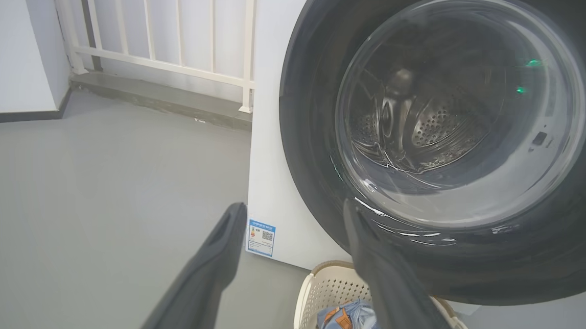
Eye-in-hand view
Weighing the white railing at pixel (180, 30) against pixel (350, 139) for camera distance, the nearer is pixel (350, 139).
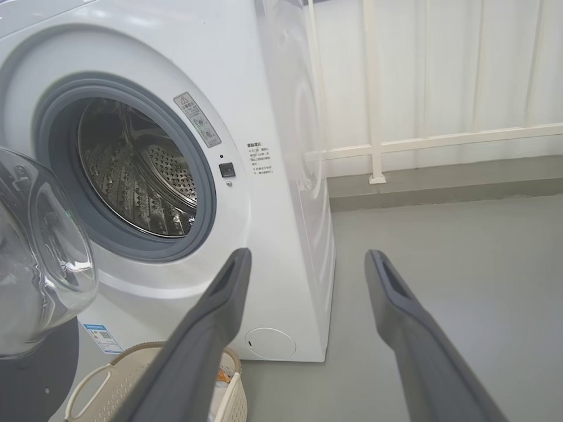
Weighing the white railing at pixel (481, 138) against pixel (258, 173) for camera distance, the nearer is pixel (258, 173).
